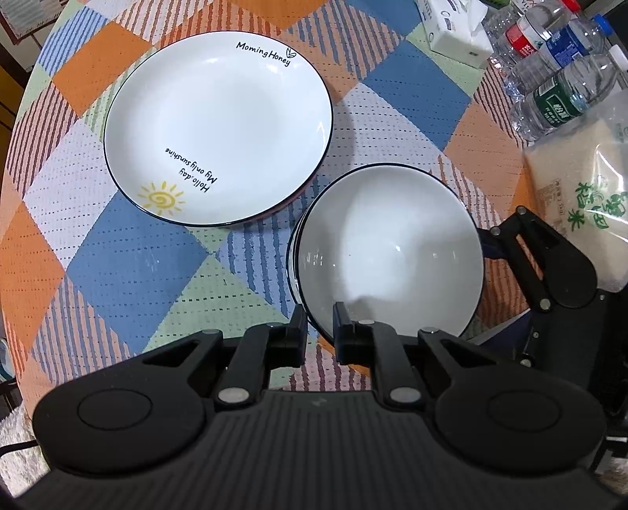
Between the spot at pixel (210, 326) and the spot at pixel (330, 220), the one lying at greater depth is the spot at pixel (210, 326).
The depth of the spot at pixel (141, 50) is 25.7 centimetres.
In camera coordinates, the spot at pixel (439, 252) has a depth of 19.2 centimetres.
